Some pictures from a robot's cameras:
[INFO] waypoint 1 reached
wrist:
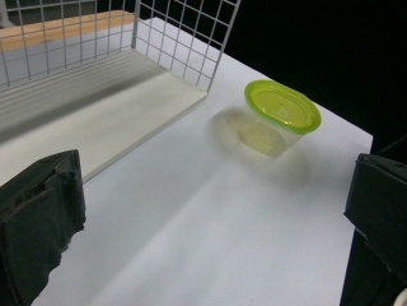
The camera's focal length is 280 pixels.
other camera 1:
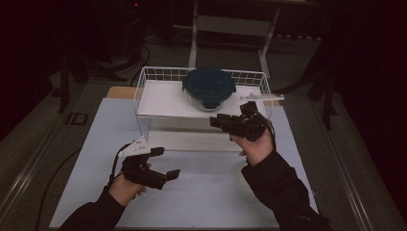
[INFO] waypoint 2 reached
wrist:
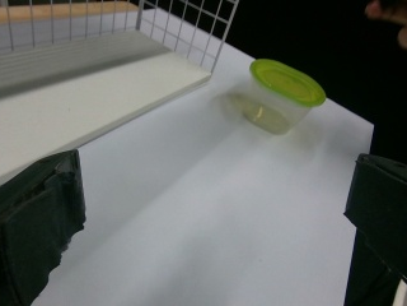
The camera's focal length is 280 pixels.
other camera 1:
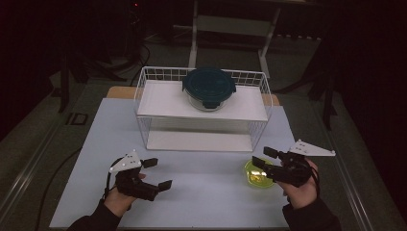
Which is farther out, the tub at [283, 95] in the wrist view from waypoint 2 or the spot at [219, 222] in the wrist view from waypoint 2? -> The tub at [283, 95] in the wrist view from waypoint 2.
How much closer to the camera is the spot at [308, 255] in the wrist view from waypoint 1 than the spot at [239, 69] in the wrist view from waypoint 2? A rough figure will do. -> 0.22 meters.
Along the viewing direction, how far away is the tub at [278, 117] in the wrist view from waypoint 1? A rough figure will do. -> 0.33 meters.
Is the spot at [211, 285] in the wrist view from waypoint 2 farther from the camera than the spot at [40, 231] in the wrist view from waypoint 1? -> Yes.
